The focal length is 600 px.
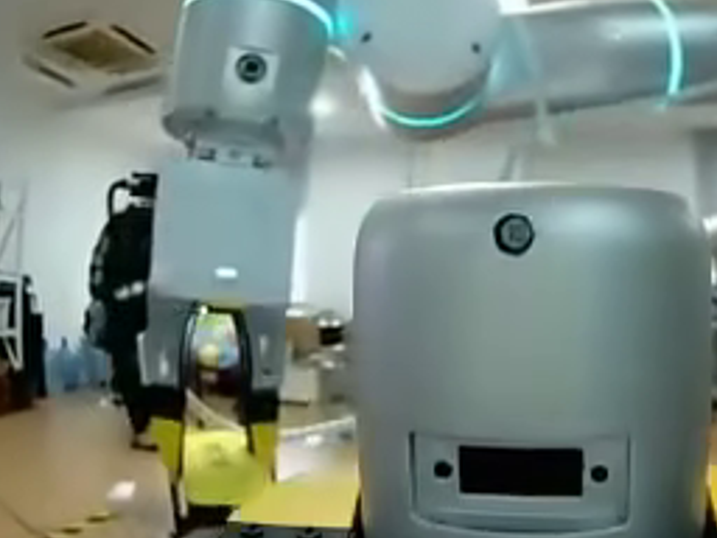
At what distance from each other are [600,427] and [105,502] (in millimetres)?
2919

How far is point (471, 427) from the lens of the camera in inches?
2.77

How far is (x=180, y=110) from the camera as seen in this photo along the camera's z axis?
316 millimetres

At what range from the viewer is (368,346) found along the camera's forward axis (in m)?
0.081

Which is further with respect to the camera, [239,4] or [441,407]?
[239,4]

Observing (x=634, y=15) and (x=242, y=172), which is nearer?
(x=242, y=172)

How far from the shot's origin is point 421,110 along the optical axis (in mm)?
383

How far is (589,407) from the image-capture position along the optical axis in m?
0.065

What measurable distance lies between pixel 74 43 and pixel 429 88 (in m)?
4.284

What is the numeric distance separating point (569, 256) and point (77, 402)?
5209 mm

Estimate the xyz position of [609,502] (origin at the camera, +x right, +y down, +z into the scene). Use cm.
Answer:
(2.9, 3.0, 6.5)

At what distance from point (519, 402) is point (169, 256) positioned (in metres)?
0.272

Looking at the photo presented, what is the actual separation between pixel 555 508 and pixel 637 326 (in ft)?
0.082

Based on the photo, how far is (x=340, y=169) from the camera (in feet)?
17.503

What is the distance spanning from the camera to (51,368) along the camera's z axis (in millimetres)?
4728

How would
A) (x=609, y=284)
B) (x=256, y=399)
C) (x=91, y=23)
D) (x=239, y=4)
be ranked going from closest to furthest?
(x=609, y=284), (x=239, y=4), (x=256, y=399), (x=91, y=23)

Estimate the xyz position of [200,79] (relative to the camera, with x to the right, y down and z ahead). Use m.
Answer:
(-0.092, -0.099, 0.308)

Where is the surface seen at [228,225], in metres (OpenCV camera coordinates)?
(-0.073, -0.022, 0.324)

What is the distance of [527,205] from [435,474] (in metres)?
0.036

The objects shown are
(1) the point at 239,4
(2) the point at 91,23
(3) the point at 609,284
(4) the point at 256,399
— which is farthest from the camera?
(2) the point at 91,23

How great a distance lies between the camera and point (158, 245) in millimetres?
308

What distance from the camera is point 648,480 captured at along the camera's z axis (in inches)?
2.55

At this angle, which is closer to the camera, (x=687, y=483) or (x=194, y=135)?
(x=687, y=483)
